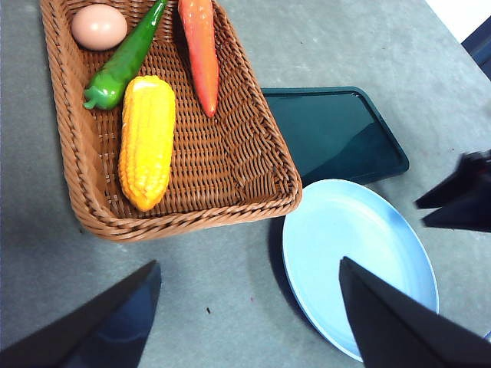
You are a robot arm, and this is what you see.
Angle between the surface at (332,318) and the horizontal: 1°
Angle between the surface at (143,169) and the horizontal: 16°
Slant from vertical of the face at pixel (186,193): 89°
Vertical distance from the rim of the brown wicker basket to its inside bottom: 5.4 centimetres
